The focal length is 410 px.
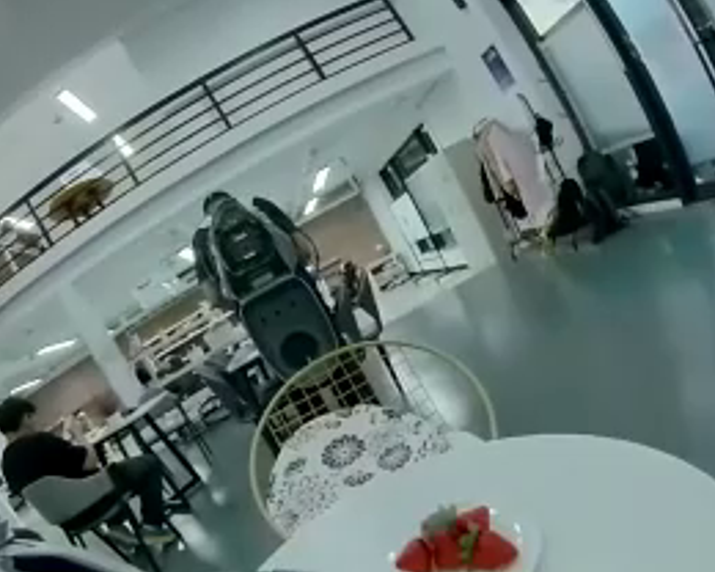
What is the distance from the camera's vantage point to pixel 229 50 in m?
4.784

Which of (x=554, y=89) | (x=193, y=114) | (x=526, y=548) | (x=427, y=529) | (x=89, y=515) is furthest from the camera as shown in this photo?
(x=193, y=114)

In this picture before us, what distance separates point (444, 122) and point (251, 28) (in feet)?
8.808

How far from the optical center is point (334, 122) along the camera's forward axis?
488.6 centimetres

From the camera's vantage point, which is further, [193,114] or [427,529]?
[193,114]

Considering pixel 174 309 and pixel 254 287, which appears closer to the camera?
pixel 254 287

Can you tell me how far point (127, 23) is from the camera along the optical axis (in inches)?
169.34

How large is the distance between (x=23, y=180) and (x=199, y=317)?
2987 millimetres

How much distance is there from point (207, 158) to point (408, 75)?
256.6cm

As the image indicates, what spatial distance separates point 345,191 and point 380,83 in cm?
142.5

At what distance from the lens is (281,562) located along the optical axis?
39.6 centimetres

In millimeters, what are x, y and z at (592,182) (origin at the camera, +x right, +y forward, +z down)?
(2223, 3874, -1025)

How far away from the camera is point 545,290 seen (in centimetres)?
348.9

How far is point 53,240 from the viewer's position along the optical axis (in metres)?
4.290

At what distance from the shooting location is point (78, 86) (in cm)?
438.0

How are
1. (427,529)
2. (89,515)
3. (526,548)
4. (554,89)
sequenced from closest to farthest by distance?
(526,548), (427,529), (89,515), (554,89)

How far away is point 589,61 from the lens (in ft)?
12.084

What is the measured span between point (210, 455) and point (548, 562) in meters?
3.678

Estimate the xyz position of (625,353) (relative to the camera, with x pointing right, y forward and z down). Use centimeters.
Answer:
(142.0, 205.8, 29.7)

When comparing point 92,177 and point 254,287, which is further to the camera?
point 92,177

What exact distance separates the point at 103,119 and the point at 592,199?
5.416 meters

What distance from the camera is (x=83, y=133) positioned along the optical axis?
4485 mm

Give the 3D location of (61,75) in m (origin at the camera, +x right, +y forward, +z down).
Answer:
(-3.393, 4.179, -2.749)
